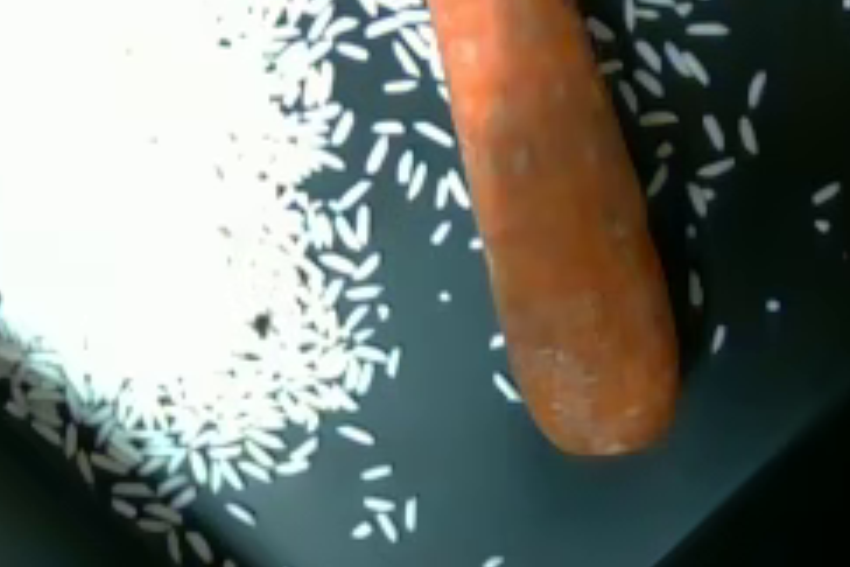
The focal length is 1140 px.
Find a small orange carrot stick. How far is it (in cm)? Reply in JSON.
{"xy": [533, 134], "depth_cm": 17.8}
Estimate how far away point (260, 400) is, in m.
0.21
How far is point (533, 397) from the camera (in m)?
0.19
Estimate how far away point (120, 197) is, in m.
0.20
